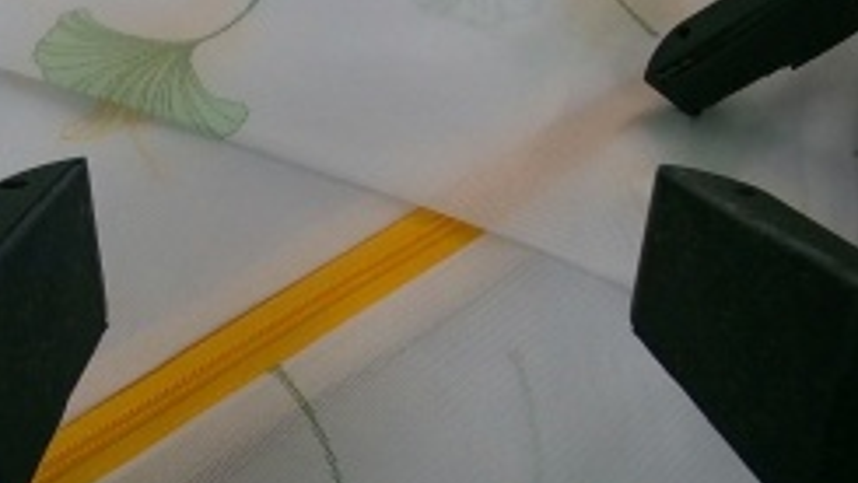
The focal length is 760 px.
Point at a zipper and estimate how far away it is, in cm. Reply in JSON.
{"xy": [278, 334], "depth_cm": 14.3}
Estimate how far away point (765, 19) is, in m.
0.156
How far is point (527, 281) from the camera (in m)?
0.151
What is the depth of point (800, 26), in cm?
15.6
